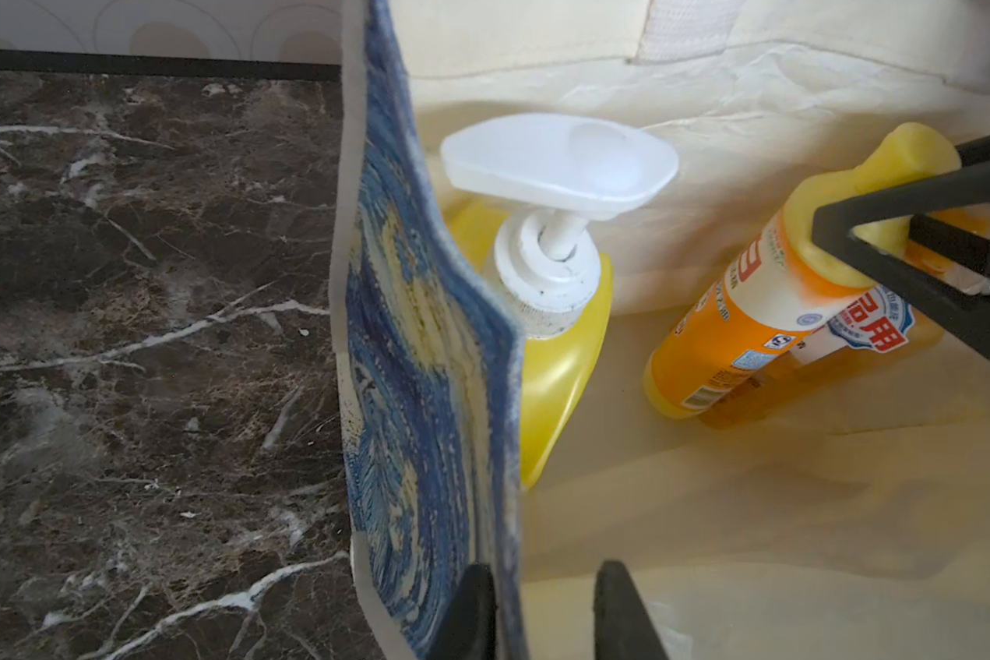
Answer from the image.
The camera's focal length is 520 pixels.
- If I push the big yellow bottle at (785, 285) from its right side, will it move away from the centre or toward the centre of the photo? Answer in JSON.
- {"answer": "toward the centre"}
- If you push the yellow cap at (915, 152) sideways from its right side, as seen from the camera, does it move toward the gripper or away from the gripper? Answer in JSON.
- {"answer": "toward the gripper"}
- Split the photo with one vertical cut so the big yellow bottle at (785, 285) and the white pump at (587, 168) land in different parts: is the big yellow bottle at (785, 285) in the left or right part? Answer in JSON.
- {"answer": "right"}
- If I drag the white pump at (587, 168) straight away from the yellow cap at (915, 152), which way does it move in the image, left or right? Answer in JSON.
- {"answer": "left"}
